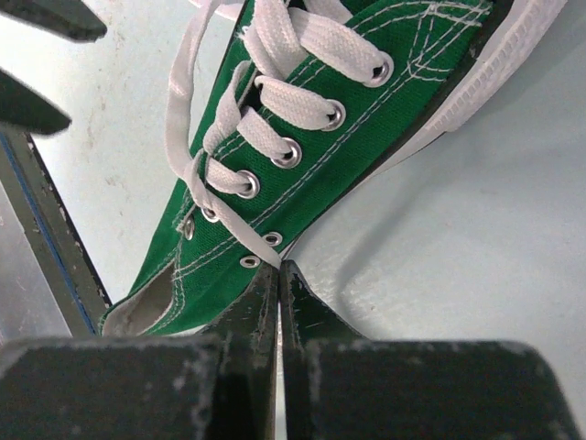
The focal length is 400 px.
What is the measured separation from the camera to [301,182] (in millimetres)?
132

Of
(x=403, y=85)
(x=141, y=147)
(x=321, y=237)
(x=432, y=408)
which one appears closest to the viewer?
(x=432, y=408)

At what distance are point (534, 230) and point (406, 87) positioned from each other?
0.070m

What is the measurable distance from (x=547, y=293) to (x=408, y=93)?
8.7cm

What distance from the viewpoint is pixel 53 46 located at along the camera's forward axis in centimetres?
30.8

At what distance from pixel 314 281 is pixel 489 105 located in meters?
0.113

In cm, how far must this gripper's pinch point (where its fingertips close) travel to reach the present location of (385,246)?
5.2

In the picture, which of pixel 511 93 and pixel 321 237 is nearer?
pixel 511 93

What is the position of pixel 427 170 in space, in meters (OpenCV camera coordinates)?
(0.052, -0.019, 0.153)

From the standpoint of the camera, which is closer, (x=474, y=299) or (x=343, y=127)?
(x=343, y=127)

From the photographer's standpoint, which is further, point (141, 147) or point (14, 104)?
point (141, 147)

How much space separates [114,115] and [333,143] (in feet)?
0.711

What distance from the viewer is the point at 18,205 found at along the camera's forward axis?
447 mm

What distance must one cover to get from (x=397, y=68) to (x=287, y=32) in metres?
0.032

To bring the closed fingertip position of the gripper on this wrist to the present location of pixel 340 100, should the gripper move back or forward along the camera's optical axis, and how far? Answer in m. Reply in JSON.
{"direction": "back", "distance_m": 0.036}

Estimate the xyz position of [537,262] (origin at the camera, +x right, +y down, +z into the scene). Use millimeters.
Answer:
(84, 15, 138)

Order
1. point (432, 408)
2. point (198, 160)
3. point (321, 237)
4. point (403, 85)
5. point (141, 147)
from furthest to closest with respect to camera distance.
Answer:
point (141, 147)
point (321, 237)
point (198, 160)
point (403, 85)
point (432, 408)

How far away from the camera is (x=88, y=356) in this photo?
0.109 ft

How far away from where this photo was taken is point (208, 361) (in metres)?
0.035

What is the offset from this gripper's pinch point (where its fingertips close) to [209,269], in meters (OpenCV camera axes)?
(-0.028, 0.002, 0.005)

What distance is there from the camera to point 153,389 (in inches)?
1.25

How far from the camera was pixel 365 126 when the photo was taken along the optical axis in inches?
4.71

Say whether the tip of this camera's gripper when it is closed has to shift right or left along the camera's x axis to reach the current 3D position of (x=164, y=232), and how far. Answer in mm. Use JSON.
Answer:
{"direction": "left", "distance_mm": 53}

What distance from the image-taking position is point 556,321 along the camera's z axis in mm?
139

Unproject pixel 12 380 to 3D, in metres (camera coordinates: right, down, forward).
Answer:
(-0.023, 0.013, 0.032)

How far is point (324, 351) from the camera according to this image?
0.035m

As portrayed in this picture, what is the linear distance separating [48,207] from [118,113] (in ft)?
0.634
